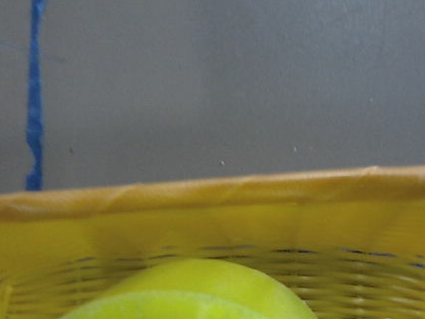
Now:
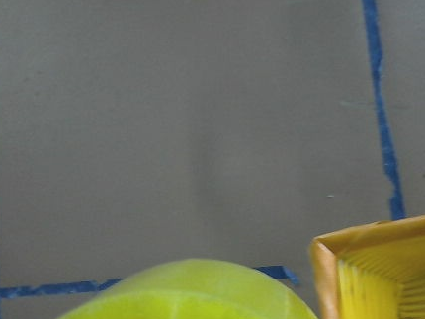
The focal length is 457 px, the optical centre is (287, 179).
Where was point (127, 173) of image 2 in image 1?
out of view
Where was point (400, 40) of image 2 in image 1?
out of view
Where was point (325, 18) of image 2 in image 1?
out of view
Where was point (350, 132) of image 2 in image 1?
out of view
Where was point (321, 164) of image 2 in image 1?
out of view
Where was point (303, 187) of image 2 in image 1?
out of view
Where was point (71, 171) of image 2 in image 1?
out of view
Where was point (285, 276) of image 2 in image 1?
out of view
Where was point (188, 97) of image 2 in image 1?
out of view
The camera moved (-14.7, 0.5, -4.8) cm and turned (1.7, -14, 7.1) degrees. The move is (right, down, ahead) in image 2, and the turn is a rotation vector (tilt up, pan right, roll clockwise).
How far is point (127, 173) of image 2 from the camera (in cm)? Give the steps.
Match in image 1: out of view, so can't triangulate
Estimated depth ≈ 40.2 cm
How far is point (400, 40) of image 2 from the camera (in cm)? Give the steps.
Match in image 1: out of view, so can't triangulate
Estimated depth ≈ 32.5 cm
